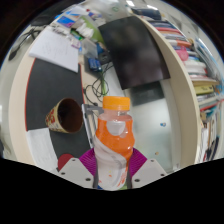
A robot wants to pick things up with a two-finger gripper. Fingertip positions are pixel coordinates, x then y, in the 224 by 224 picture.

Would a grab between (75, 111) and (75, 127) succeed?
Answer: No

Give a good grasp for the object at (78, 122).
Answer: [[44, 118], [59, 118]]

